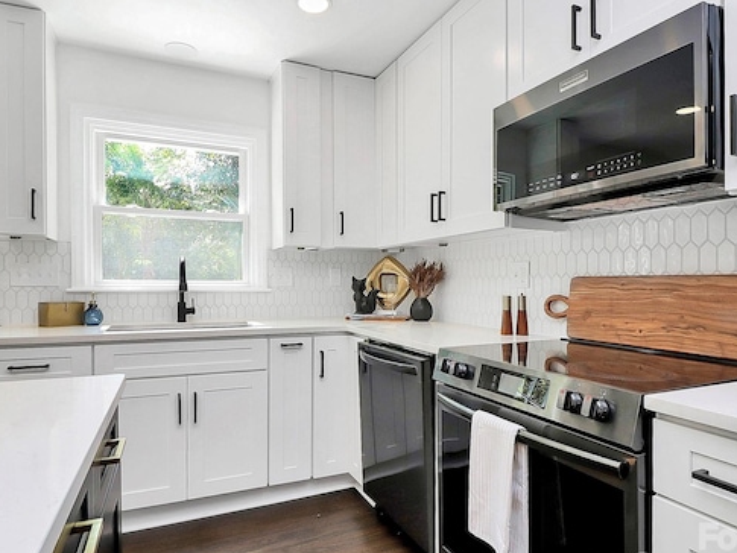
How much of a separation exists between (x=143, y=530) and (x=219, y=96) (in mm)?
2503

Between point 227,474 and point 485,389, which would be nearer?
point 485,389

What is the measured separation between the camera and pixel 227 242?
10.5ft

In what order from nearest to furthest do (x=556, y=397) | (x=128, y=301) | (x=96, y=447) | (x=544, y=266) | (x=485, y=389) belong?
(x=96, y=447) → (x=556, y=397) → (x=485, y=389) → (x=544, y=266) → (x=128, y=301)

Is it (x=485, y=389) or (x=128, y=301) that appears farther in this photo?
(x=128, y=301)

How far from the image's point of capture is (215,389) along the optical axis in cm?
245

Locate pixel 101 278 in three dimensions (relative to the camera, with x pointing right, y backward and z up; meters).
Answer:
(-1.57, -2.90, -0.02)

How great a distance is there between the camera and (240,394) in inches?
98.6

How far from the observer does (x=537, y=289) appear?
90.4 inches

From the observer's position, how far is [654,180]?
53.6 inches

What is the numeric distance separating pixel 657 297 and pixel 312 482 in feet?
6.46

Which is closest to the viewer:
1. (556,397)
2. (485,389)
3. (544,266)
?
(556,397)

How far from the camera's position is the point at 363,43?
9.11 feet

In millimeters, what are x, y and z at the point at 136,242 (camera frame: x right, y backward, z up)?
(-1413, -2992, 206)

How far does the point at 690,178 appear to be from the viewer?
1.34 m

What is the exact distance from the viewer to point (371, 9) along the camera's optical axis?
2442 mm

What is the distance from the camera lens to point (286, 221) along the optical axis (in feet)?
9.74

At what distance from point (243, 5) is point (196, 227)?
4.40 feet

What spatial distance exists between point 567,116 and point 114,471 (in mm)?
1689

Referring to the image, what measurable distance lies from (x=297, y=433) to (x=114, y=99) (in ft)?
7.19

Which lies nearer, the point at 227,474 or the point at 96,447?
the point at 96,447

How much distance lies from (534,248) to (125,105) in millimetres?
2452

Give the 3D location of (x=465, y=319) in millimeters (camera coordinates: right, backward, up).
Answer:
(555, -2799, -249)
